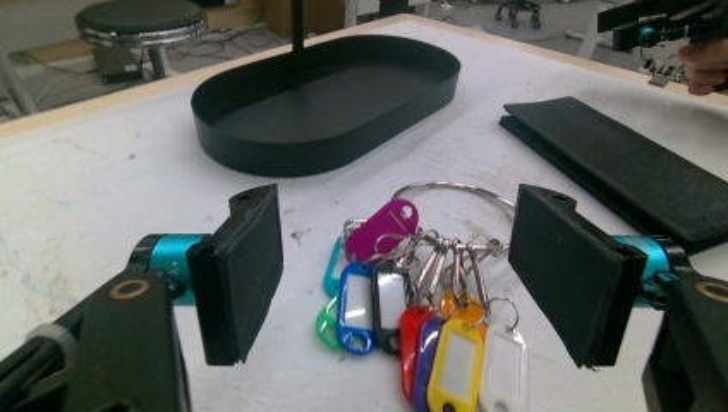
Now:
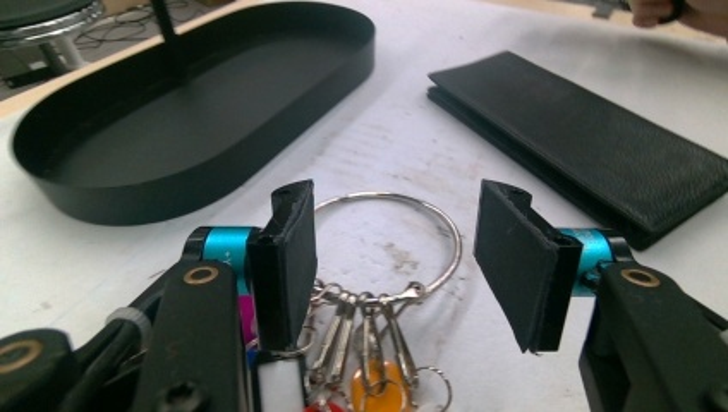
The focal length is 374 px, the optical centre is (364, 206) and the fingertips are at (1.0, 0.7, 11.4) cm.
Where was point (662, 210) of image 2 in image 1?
[699, 227]
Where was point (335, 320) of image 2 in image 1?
[432, 254]
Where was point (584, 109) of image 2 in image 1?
[637, 147]
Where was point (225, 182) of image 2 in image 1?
[336, 159]
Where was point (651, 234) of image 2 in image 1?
[692, 243]
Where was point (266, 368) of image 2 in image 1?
[382, 275]
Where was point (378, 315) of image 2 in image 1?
[465, 258]
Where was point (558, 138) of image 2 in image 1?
[612, 165]
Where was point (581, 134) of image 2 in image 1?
[632, 165]
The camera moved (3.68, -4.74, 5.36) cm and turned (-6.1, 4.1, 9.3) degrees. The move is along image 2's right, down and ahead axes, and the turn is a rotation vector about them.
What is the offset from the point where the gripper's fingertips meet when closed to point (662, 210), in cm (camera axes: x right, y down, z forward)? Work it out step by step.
Match in image 1: (699, 227)
Lens distortion: small
Corrected for the turn = (699, 227) rotated by (6.1, -4.1, -9.3) degrees = (652, 138)
Disparity in y = 138 - 210 = -72 px
Pixels from centre = 138 - 206 = -68 px
Depth = (focal length * move down - pixels from centre * move ahead) / disparity = (374 * (-4.74) - (-68) * 5.36) / (-72) = (-1772.76 - (-364.48)) / (-72) = -1408.28 / (-72) = 19.6 cm
Right of the camera ≈ 15.8 cm
Down from the camera ≈ 0.2 cm
From the fingertips = (right, down, depth) - fingertips = (15.8, 0.2, 19.6) - (1.0, 0.7, 11.4) = (14.8, -0.5, 8.2) cm
Would the fingertips close on that exact spot? no
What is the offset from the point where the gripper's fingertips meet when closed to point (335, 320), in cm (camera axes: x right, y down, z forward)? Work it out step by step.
Match in image 1: (432, 254)
Lens distortion: small
Corrected for the turn = (432, 254) rotated by (6.1, -4.1, -9.3) degrees = (408, 205)
Disparity in y = 205 - 320 = -115 px
Pixels from centre = 205 - 206 = -1 px
Depth = (focal length * move down - pixels from centre * move ahead) / disparity = (374 * (-4.74) - (-1) * 5.36) / (-115) = (-1772.76 - (-5.36)) / (-115) = -1767.4 / (-115) = 15.4 cm
Right of the camera = (x - centre x) * depth / focal length = (335 - 364) * 15.4 / 374 = -1.2 cm
Down from the camera = (y - centre y) * depth / focal length = (320 - 206) * 15.4 / 374 = 4.7 cm
From the fingertips = (right, down, depth) - fingertips = (-1.2, 4.7, 15.4) - (1.0, 0.7, 11.4) = (-2.2, 4.0, 4.0) cm
Would the fingertips close on that exact spot? no
